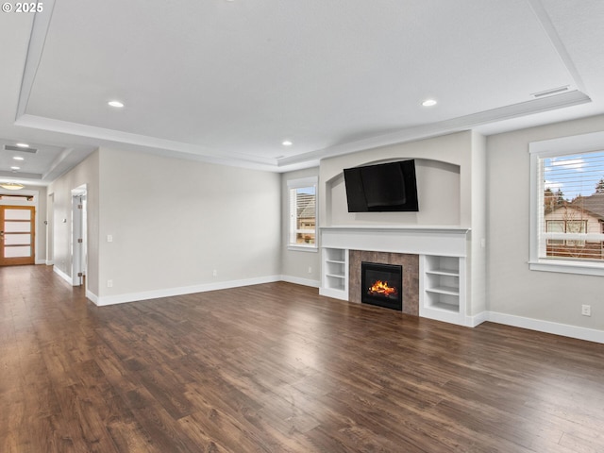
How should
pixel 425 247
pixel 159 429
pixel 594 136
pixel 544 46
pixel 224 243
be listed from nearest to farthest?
pixel 159 429 → pixel 544 46 → pixel 594 136 → pixel 425 247 → pixel 224 243

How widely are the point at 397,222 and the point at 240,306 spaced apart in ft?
9.62

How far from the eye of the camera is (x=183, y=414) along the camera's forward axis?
2.37 meters

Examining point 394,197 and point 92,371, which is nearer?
point 92,371

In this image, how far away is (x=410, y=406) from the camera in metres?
2.47

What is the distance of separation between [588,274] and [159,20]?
5020 millimetres

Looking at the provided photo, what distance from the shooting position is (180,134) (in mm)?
5203

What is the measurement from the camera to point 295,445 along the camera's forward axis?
2025 mm

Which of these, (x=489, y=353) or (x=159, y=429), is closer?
(x=159, y=429)

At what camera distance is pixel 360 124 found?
4680mm

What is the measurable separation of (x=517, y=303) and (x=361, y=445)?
3.50m

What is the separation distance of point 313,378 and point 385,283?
2909 millimetres

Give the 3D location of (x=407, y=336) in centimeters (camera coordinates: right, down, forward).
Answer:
(128, 134, 406)

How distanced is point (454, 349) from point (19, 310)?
6.29 m

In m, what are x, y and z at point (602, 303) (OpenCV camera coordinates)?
(3.44, 0.88, 3.81)

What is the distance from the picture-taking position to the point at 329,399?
2.57 m

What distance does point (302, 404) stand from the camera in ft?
8.23

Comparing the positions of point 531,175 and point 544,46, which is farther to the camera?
point 531,175

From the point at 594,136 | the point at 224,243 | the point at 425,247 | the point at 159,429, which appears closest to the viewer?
the point at 159,429

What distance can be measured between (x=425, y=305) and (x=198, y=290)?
4226 millimetres

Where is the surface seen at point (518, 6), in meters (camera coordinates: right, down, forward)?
(1.38, -1.40, 2.12)

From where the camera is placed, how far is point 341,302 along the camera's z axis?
19.3ft

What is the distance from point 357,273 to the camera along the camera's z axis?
592 centimetres
